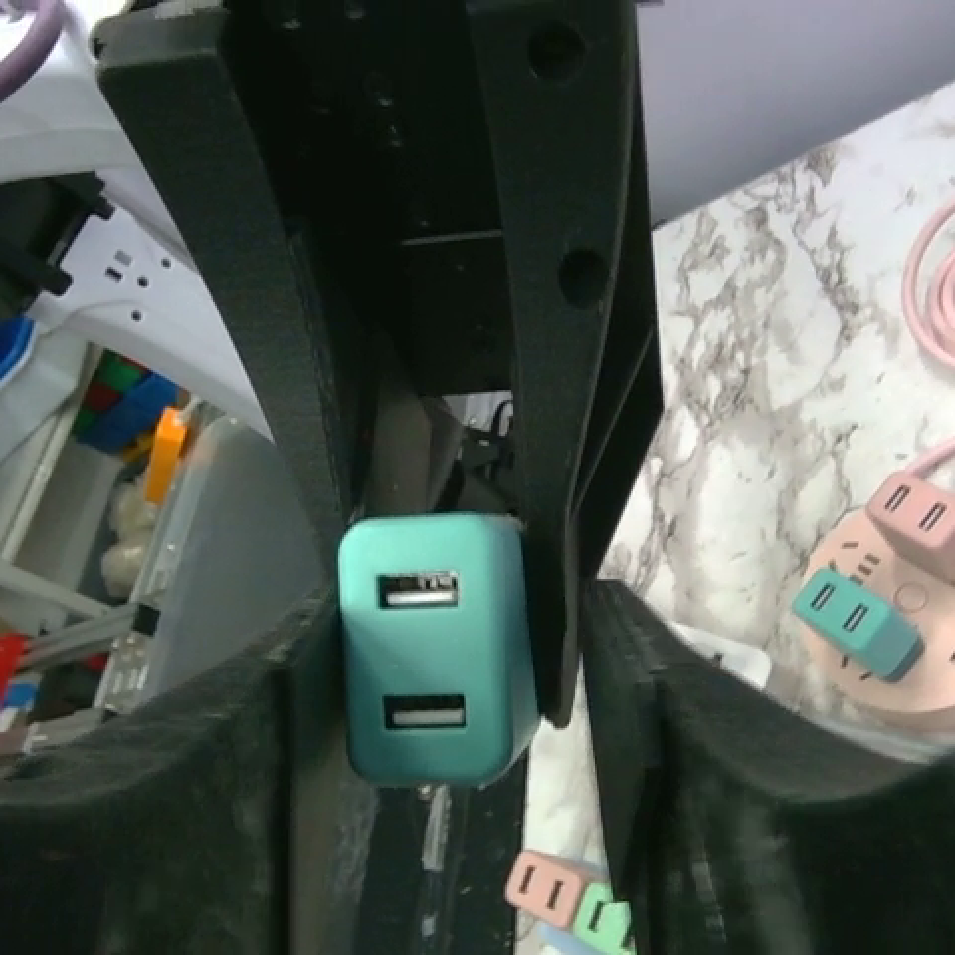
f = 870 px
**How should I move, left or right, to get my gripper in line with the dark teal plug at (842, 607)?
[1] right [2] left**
[1]

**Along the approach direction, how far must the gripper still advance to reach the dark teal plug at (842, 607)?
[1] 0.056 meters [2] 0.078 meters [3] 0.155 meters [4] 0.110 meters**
[4]

